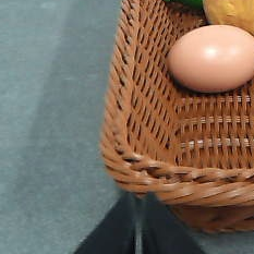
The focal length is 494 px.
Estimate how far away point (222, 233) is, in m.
0.249
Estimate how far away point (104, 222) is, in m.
0.105
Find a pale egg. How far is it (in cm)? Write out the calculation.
Location: (214, 58)
Opposite edges: (214, 25), (214, 93)
Size in the image = 93 - 25 = 68 px
Actual size ≈ 4.3 cm
Distance from the camera = focal length × actual size / size in the image = 494 × 4.3 / 68 = 31.2 cm
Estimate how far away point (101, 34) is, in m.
0.428
